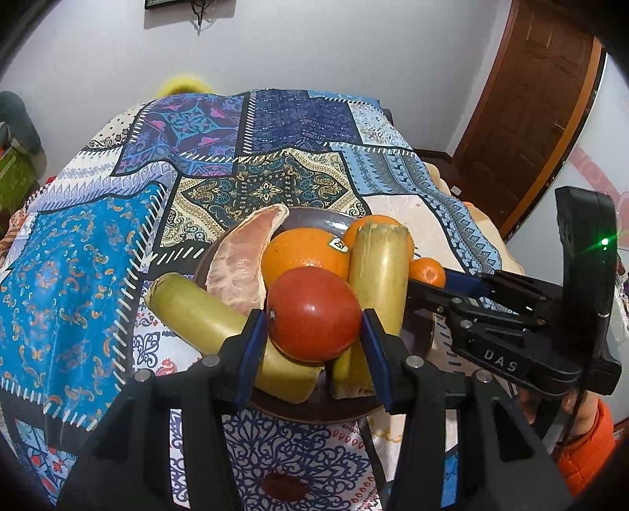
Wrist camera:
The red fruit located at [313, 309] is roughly 46 mm across.
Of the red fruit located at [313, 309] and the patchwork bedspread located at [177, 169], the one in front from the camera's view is the red fruit.
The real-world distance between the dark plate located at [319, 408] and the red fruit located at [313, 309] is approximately 75 mm.
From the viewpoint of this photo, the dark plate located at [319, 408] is 128 mm away.
